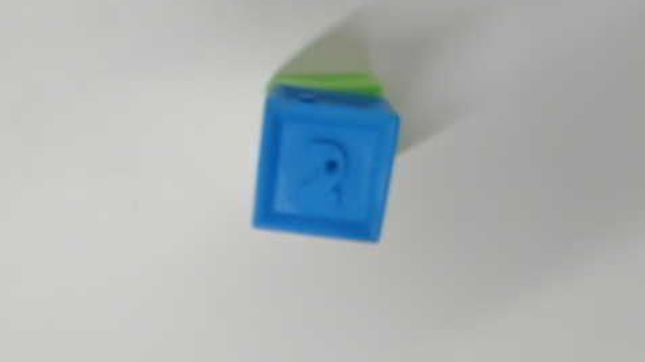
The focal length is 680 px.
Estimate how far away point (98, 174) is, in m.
0.380
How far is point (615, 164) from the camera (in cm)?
37.6
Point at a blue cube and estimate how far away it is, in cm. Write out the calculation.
Location: (327, 143)
Opposite edges: (260, 155), (390, 171)
Size in the image = √((390 - 260)² + (171 - 155)²) = 131 px
Actual size ≈ 5.2 cm
Distance = focal length · actual size / size in the image = 680 · 5.2 / 131 = 27.0 cm
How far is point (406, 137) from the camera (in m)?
0.372
